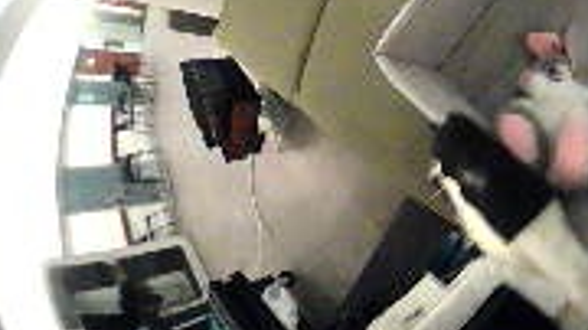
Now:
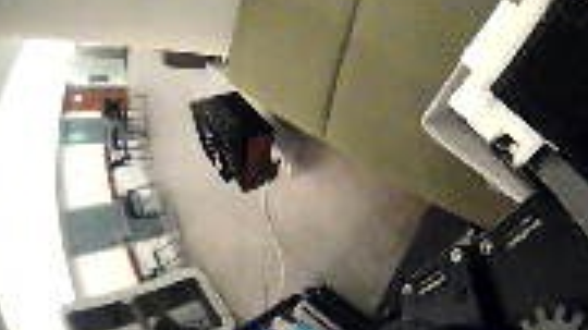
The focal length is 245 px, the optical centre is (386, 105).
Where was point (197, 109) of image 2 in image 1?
[186, 67]
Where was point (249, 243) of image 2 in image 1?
[234, 217]
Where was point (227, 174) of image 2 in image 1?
[211, 141]
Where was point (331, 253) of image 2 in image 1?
[309, 237]
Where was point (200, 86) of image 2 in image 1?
[203, 52]
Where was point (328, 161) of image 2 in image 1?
[314, 138]
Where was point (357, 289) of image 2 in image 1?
[330, 279]
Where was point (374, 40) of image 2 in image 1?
out of view
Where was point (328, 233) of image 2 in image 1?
[308, 215]
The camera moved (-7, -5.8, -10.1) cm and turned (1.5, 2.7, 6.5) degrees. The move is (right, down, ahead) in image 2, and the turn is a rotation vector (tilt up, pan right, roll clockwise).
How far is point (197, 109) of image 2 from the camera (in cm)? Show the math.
In image 1: (186, 67)
Lens distortion: too large to triangulate
Estimated depth ≈ 95.7 cm
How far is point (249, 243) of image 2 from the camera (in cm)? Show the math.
In image 1: (234, 217)
Lens distortion: too large to triangulate
Estimated depth ≈ 170.0 cm
